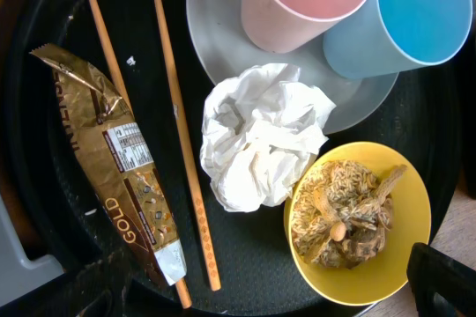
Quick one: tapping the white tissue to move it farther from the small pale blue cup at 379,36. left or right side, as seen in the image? Right
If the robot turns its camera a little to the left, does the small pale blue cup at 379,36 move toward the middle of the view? No
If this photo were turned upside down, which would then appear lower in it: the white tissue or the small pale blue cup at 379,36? The small pale blue cup
